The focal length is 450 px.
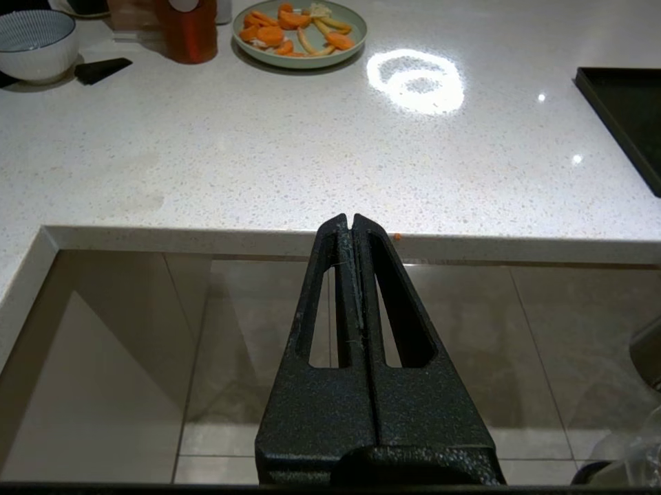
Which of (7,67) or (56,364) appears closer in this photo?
(56,364)

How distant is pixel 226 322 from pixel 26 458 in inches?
34.60

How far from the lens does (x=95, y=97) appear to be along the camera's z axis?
1.811 feet

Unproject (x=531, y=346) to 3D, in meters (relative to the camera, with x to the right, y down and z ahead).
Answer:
(0.586, 0.292, 1.341)

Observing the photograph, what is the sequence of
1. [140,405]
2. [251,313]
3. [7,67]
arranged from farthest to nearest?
1. [251,313]
2. [140,405]
3. [7,67]

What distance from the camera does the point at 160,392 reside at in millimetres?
845

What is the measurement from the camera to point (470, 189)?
1.598 feet

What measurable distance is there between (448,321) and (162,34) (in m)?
1.086

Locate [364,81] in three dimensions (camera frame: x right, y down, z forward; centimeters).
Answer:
(4.4, -22.5, 61.4)

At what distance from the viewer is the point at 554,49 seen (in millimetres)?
710

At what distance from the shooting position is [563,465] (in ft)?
3.698

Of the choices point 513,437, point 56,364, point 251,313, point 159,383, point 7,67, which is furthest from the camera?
point 251,313

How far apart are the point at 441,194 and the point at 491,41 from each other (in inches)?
14.79

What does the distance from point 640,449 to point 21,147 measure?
1116 millimetres

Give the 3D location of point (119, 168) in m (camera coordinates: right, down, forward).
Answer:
(-0.227, -0.085, 0.470)

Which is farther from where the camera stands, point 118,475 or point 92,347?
point 118,475

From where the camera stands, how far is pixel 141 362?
0.732 m

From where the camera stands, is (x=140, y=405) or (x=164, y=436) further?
(x=164, y=436)

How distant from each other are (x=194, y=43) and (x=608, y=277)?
1491mm

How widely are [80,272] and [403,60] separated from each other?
51.8cm

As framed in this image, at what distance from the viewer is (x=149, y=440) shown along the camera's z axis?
0.790m

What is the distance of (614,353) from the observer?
135.0 cm

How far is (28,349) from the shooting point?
1.384ft
